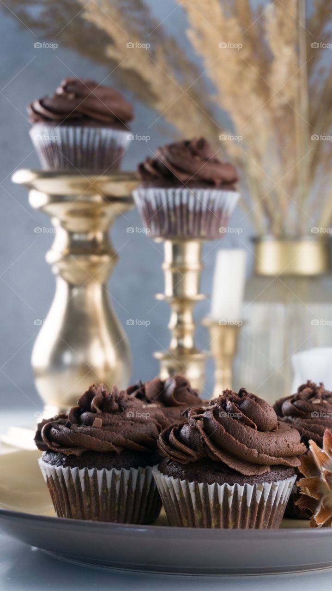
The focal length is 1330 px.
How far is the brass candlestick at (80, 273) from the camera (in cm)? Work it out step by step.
Endpoints: (69, 173), (65, 411)
Real size ≈ 16.8 cm
Size in pixels = √((69 - 65)² + (411 - 173)²) = 238 px
Depth = focal length · real size / size in pixels = 1330 · 16.8 / 238 = 93.9 cm
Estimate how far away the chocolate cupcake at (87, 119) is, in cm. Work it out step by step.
Endpoints: (28, 117), (133, 117)
Real size ≈ 7.3 cm
Size in pixels = 133 - 28 = 105 px
Depth = focal length · real size / size in pixels = 1330 · 7.3 / 105 = 92.5 cm
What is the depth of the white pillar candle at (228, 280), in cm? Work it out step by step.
Endpoints: (232, 249), (225, 321)
Real size ≈ 6.2 cm
Size in pixels = √((232 - 225)² + (321 - 249)²) = 72 px
Depth = focal length · real size / size in pixels = 1330 · 6.2 / 72 = 114.5 cm
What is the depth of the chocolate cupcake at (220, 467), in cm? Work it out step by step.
Endpoints: (158, 451), (305, 451)
Real size ≈ 8.0 cm
Size in pixels = 305 - 158 = 147 px
Depth = focal length · real size / size in pixels = 1330 · 8.0 / 147 = 72.4 cm
